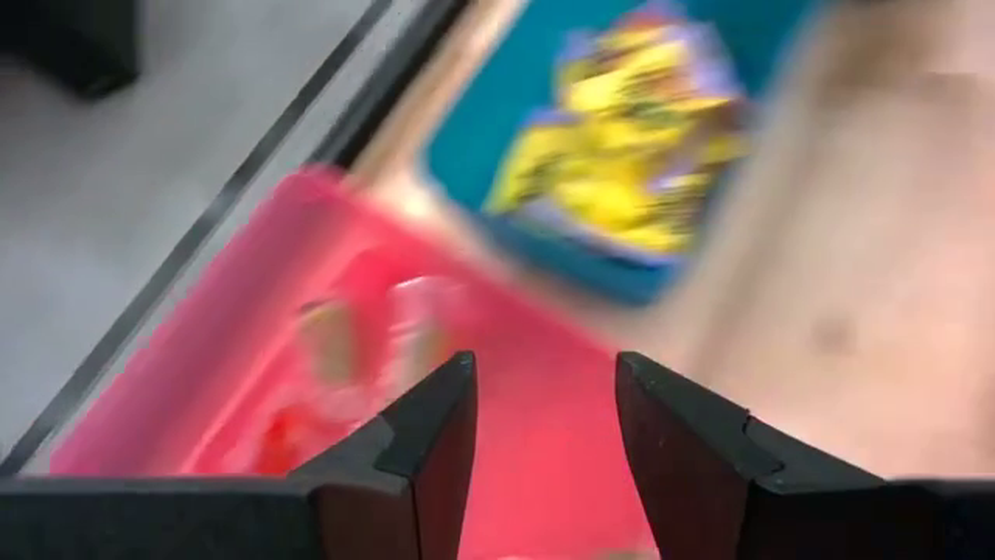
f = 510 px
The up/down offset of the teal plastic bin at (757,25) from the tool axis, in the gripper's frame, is 9 cm up.
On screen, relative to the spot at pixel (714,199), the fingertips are lower.
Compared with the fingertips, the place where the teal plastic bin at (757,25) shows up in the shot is higher.
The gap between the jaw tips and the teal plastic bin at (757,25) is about 25 cm.
